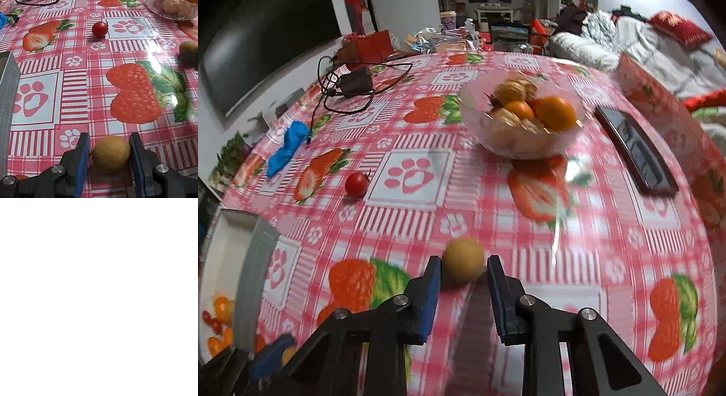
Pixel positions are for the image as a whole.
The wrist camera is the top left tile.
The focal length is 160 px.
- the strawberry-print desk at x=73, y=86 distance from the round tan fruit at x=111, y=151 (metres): 0.084
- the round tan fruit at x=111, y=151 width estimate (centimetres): 2.7
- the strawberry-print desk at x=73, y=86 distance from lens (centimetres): 16.0
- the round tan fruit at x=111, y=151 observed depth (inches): 3.9
